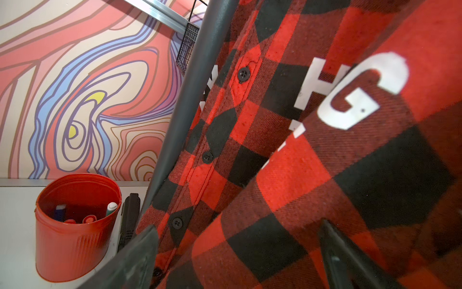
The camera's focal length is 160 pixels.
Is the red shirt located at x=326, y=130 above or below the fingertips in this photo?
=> Above.
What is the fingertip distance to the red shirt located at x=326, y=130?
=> 77 mm.
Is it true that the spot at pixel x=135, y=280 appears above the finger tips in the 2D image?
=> No.
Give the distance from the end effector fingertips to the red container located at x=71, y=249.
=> 322 mm.
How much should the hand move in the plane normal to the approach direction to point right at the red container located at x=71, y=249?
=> Left by 256 mm, down by 170 mm.
